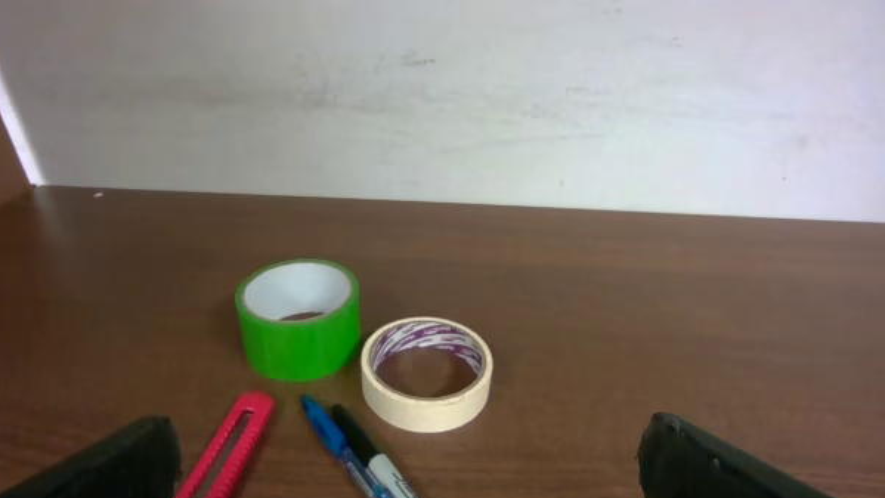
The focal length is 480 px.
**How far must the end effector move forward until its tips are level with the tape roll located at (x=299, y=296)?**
26.9 centimeters

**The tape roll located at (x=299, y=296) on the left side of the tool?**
Yes

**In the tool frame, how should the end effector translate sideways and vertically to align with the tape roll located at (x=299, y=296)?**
9.3 centimeters to the left / 12.1 centimeters down

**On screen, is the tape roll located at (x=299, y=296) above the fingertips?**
Yes

